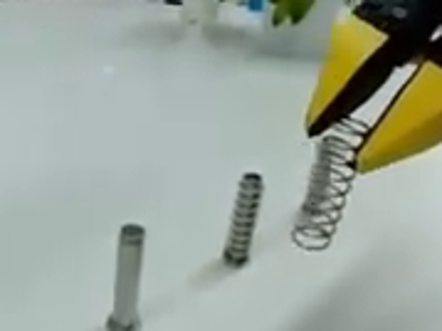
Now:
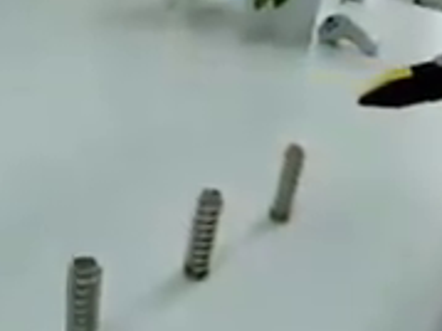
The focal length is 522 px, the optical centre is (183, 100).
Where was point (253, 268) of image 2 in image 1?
[287, 257]
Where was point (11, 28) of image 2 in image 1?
[31, 42]
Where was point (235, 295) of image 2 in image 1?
[271, 282]
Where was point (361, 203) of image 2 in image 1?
[388, 201]
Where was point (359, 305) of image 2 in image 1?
[393, 291]
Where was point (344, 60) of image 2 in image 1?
hidden
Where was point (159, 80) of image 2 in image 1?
[181, 90]
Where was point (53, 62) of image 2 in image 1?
[75, 73]
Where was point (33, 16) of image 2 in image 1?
[53, 32]
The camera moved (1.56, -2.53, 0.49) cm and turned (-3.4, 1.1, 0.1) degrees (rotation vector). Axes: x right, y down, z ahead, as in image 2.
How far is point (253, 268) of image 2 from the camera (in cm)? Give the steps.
In image 1: (287, 257)
Lens distortion: too large to triangulate
Depth ≈ 31.6 cm
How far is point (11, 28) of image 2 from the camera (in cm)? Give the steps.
In image 1: (31, 42)
Lens distortion: too large to triangulate
Depth ≈ 78.0 cm
